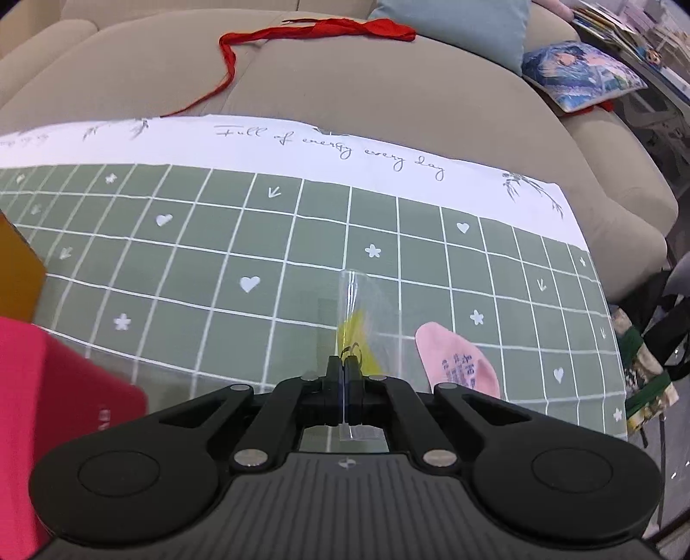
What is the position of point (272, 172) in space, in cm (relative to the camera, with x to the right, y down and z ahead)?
(-7.1, -11.1, 29.2)

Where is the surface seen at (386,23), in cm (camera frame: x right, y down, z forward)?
(8.6, -56.1, 51.2)

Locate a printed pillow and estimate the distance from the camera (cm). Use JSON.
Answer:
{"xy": [577, 73], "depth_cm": 51.4}

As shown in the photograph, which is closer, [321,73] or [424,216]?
[424,216]

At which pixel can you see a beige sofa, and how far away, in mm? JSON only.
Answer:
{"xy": [345, 86], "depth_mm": 401}

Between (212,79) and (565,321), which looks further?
(212,79)

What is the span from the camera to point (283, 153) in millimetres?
308

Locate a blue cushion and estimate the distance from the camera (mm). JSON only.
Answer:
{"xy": [475, 26], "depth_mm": 563}

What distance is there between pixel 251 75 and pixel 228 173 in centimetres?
24.5

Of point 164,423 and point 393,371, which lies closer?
point 164,423

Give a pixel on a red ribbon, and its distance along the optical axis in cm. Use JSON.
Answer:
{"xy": [311, 32], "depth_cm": 44.7}

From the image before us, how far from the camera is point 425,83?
0.45m

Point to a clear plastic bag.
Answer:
[366, 310]

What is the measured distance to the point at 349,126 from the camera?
36.2cm

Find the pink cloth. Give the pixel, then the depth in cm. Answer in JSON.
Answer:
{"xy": [457, 362], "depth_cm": 21.7}

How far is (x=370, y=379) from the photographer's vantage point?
0.11 m

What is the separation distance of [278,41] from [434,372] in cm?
58.3

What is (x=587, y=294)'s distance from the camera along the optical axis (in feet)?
0.98

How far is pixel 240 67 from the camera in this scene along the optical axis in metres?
0.41

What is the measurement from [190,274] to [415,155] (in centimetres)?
27.4

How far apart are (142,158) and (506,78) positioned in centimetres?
76.8

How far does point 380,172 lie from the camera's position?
1.047ft

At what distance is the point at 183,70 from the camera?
0.38m
